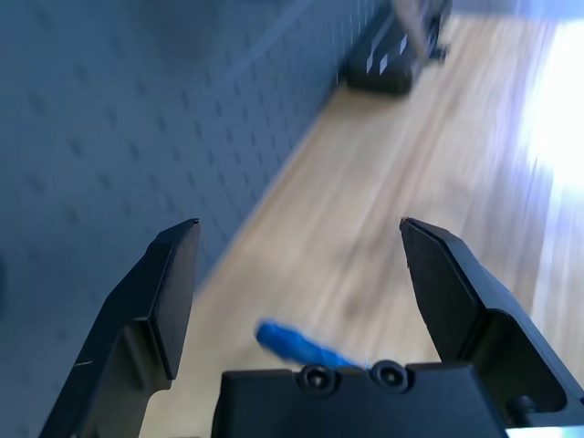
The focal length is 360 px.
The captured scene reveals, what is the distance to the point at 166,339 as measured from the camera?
3.44 inches

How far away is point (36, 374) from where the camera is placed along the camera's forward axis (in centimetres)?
20.1

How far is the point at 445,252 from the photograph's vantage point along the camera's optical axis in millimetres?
100

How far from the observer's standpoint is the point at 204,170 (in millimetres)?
282

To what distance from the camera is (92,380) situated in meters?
0.065

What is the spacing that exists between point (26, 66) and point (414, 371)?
0.194m

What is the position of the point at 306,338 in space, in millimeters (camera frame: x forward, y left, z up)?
(260, -10, -84)

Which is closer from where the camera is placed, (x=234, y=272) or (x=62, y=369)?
(x=62, y=369)

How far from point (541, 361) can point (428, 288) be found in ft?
0.137

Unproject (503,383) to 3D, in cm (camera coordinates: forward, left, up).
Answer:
(8.0, -4.7, -3.6)

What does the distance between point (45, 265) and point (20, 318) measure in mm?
29

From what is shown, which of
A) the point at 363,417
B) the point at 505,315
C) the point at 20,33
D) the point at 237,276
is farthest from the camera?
the point at 237,276

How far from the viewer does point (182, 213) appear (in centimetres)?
27.0

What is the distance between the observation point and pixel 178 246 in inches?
4.12

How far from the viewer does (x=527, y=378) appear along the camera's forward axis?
0.072 meters

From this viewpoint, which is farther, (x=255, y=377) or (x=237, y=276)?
(x=237, y=276)

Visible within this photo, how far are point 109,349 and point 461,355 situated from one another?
0.081 meters

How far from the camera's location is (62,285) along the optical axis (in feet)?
0.656

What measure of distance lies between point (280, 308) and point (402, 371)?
22.8 cm

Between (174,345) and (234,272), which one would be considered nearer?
(174,345)

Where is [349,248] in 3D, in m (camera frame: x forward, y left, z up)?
(0.305, -0.048, -0.023)

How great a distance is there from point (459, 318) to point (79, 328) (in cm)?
21.7

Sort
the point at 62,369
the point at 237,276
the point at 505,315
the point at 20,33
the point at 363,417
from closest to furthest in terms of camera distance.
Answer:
the point at 363,417, the point at 505,315, the point at 20,33, the point at 62,369, the point at 237,276
